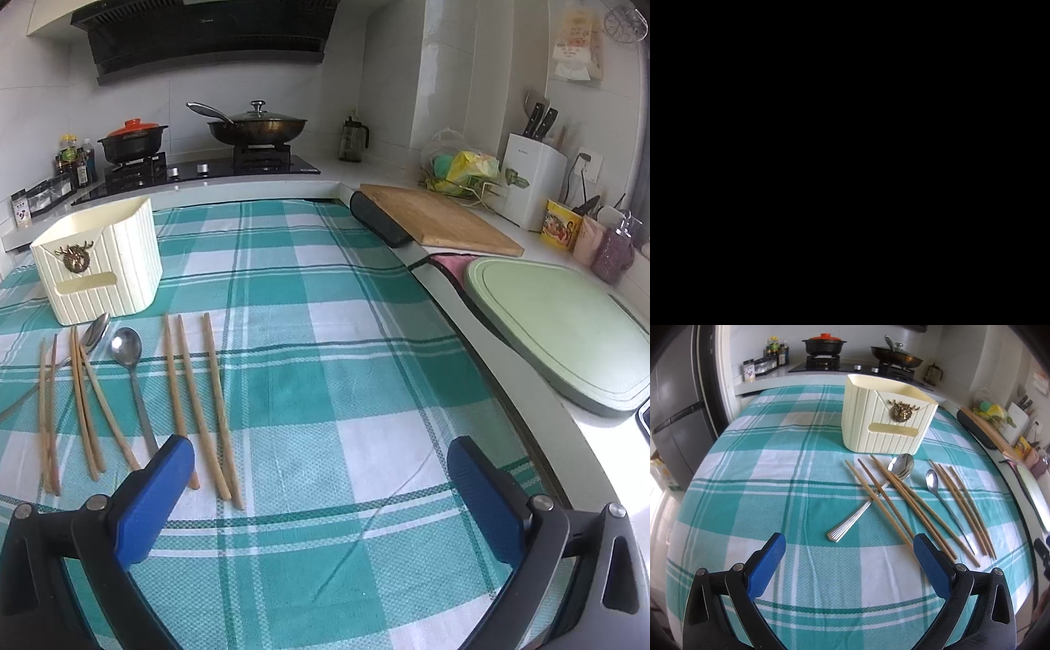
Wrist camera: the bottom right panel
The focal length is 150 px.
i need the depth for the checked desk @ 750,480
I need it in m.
Close to 0.219 meters.
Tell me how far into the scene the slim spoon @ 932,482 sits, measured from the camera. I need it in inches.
The slim spoon @ 932,482 sits about 9.6 inches away.
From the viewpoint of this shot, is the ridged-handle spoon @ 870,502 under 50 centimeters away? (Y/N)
Y
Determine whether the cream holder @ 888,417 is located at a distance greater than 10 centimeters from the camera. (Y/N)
Y
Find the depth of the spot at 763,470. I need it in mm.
The depth is 235 millimeters.
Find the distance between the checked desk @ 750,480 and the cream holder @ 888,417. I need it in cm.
Close to 24.9 centimeters.
